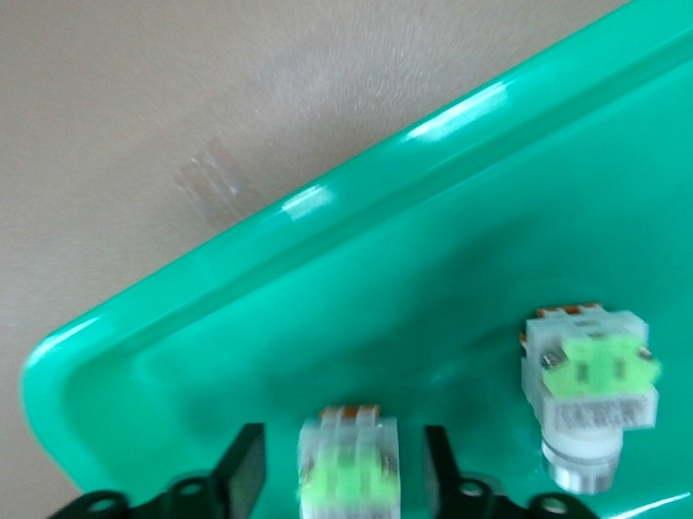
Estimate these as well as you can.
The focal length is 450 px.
How far should the hand move laterally to line up with the green tray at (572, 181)? Measure in centimeters.
7.8 cm to the right
What is the vertical displacement of the green tray from the gripper axis in the gripper frame? Measure in centimeters.
9.6 cm up
